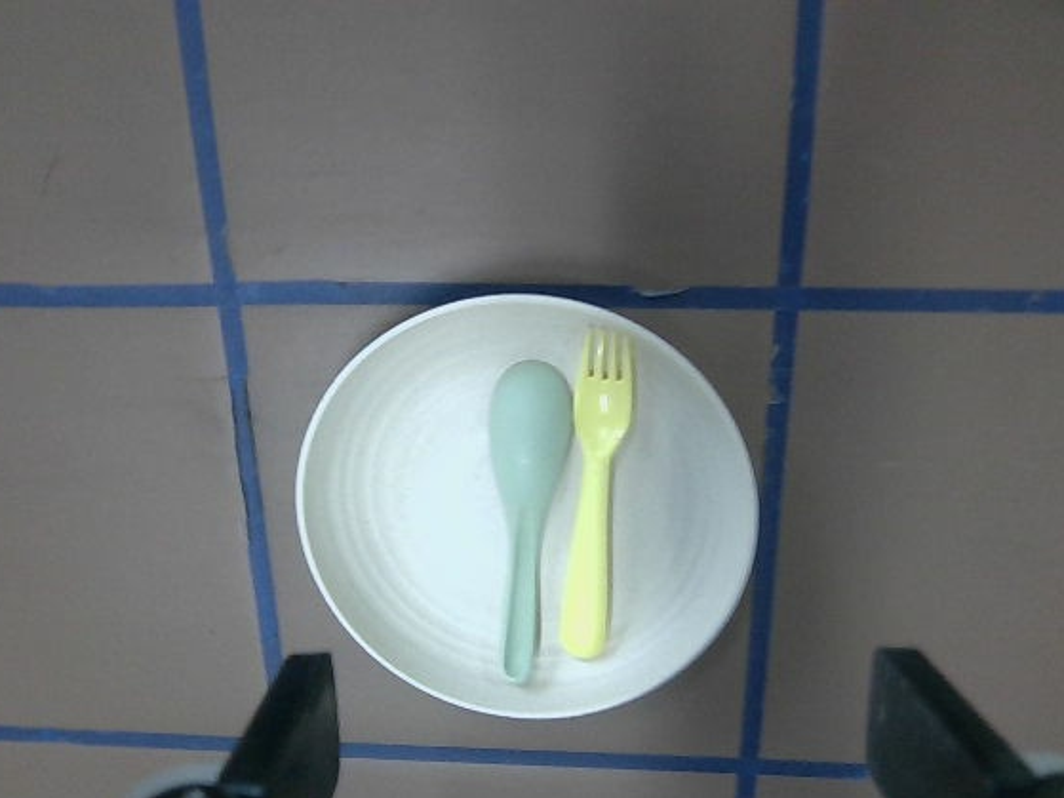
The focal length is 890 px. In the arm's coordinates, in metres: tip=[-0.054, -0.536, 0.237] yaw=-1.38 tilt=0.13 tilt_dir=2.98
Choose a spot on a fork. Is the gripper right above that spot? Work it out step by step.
Fork: pixel (608, 362)
Where the gripper would land: (600, 368)
Gap right in the picture: about 0.004 m
Gap up in the picture: about 0.003 m
Picture right, in the arm's axes = (cos(yaw), sin(yaw)) = (cos(-1.38), sin(-1.38)) = (0.190, -0.982)
Picture up, in the arm's axes = (-sin(yaw), cos(yaw)) = (0.982, 0.190)
Move = gap right * picture right + gap up * picture up = 0.004 * (0.190, -0.982) + 0.003 * (0.982, 0.190) = (0.004, -0.003) m
Target = tip + move = (-0.054, -0.536) + (0.004, -0.003) = (-0.050, -0.539) m
Distance to move = sqrt(0.004^2 + (-0.003)^2) = 0.005 m
Lined up (within 0.02 m)? 0.005 < 0.02, so yes
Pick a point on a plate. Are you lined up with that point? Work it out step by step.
Plate: pixel (400, 522)
Where the gripper would land: (600, 368)
Gap right in the picture: about -0.093 m
Gap up in the picture: about -0.076 m
Picture right, in the arm's axes = (cos(yaw), sin(yaw)) = (cos(-1.38), sin(-1.38)) = (0.190, -0.982)
Picture up, in the arm's axes = (-sin(yaw), cos(yaw)) = (0.982, 0.190)
Move = gap right * picture right + gap up * picture up = -0.093 * (0.190, -0.982) + (-0.076) * (0.982, 0.190) = (-0.092, 0.077) m
Target = tip + move = (-0.054, -0.536) + (-0.092, 0.077) = (-0.146, -0.459) m
Distance to move = sqrt((-0.092)^2 + 0.077^2) = 0.120 m
Lined up (within 0.02 m)? 0.120 >= 0.02, so no
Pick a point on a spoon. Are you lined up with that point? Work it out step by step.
Spoon: pixel (532, 400)
Where the gripper would land: (600, 368)
Gap right in the picture: about -0.029 m
Gap up in the picture: about -0.014 m
Picture right, in the arm's axes = (cos(yaw), sin(yaw)) = (cos(-1.38), sin(-1.38)) = (0.190, -0.982)
Picture up, in the arm's axes = (-sin(yaw), cos(yaw)) = (0.982, 0.190)
Move = gap right * picture right + gap up * picture up = -0.029 * (0.190, -0.982) + (-0.014) * (0.982, 0.190) = (-0.019, 0.026) m
Target = tip + move = (-0.054, -0.536) + (-0.019, 0.026) = (-0.073, -0.510) m
Distance to move = sqrt((-0.019)^2 + 0.026^2) = 0.032 m
Lined up (within 0.02 m)? 0.032 >= 0.02, so no
